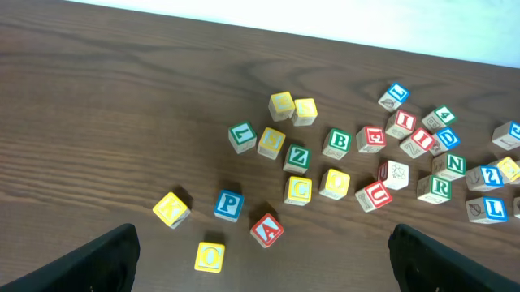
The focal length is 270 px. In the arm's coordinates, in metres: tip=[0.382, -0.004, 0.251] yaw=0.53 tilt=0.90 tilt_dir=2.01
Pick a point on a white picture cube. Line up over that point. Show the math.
White picture cube: at (486, 209)
Spot straight below the gripper: (235, 260)
Offset right in the picture ~ 0.336 m
Offset up in the picture ~ 0.066 m
Picture right, in the arm's axes = (cos(yaw), sin(yaw)) = (cos(0.53), sin(0.53)) = (0.863, 0.506)
Picture up, in the arm's axes = (-sin(yaw), cos(yaw)) = (-0.506, 0.863)
Move = offset right * picture right + offset up * picture up = 0.336 * (0.863, 0.506) + 0.066 * (-0.506, 0.863) = (0.257, 0.227) m
Target = tip + move = (0.382, -0.004) + (0.257, 0.227) = (0.639, 0.223) m
Length of the move = sqrt(0.257**2 + 0.227**2) = 0.343 m
Already lined up (within 0.02 m)? 0.343 >= 0.02, so no
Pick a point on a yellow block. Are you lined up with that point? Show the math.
Yellow block: at (210, 252)
Spot straight below the gripper: (235, 260)
Offset right in the picture ~ -0.030 m
Offset up in the picture ~ 0.007 m
Picture right, in the arm's axes = (cos(yaw), sin(yaw)) = (cos(0.53), sin(0.53)) = (0.863, 0.506)
Picture up, in the arm's axes = (-sin(yaw), cos(yaw)) = (-0.506, 0.863)
Move = offset right * picture right + offset up * picture up = -0.030 * (0.863, 0.506) + 0.007 * (-0.506, 0.863) = (-0.029, -0.009) m
Target = tip + move = (0.382, -0.004) + (-0.029, -0.009) = (0.353, -0.013) m
Length of the move = sqrt((-0.029)**2 + (-0.009)**2) = 0.030 m
Lined up (within 0.02 m)? 0.030 >= 0.02, so no
